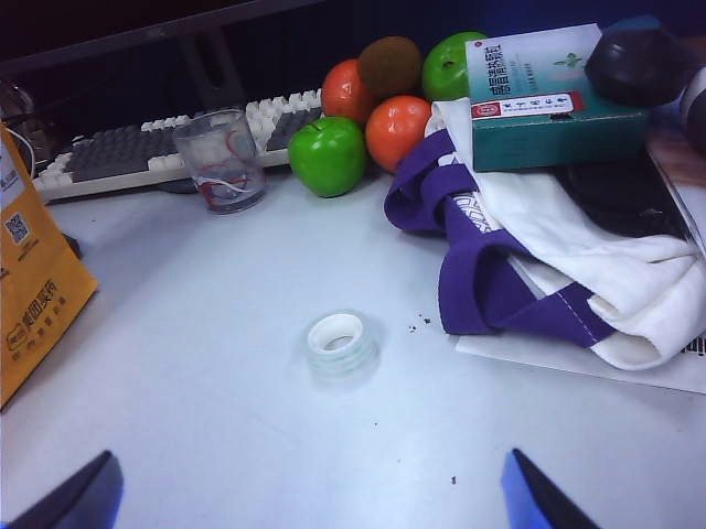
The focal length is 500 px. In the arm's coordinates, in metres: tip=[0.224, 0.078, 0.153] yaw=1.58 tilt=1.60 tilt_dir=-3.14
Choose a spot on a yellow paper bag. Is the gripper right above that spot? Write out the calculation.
Yellow paper bag: pixel (47, 285)
Where the gripper would land: below the picture
Gap right in the picture ≈ -0.271 m
Gap up in the picture ≈ 0.269 m
Picture right, in the arm's axes = (cos(yaw), sin(yaw)) = (cos(1.58), sin(1.58)) = (-0.009, 1.000)
Picture up, in the arm's axes = (-sin(yaw), cos(yaw)) = (-1.000, -0.009)
Move = gap right * picture right + gap up * picture up = -0.271 * (-0.009, 1.000) + 0.269 * (-1.000, -0.009) = (-0.267, -0.273) m
New position = tip + move = (0.224, 0.078) + (-0.267, -0.273) = (-0.043, -0.195) m
Distance to move = sqrt((-0.267)^2 + (-0.273)^2) = 0.382 m
Lined up (within 0.02 m)? 0.382 >= 0.02, so no
